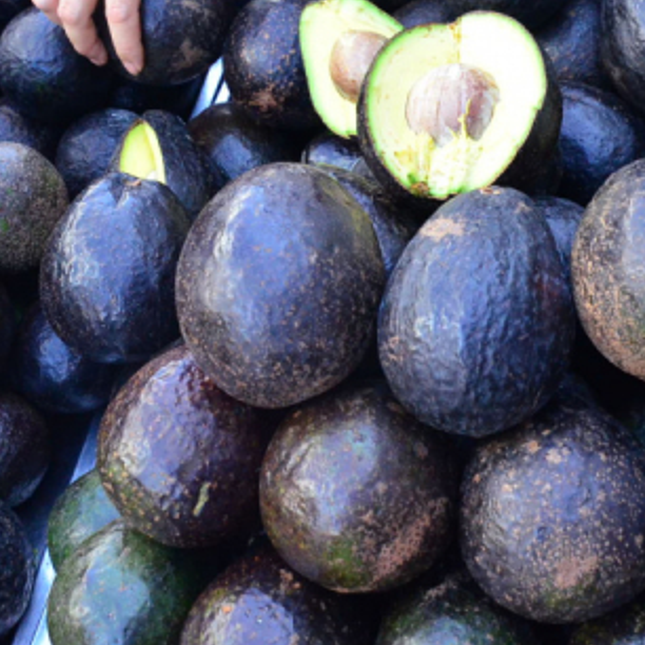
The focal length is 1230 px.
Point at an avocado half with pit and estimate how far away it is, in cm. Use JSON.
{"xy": [460, 108], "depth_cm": 57.8}
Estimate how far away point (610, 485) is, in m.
0.476
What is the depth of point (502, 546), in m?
0.480
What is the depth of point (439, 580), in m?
0.520
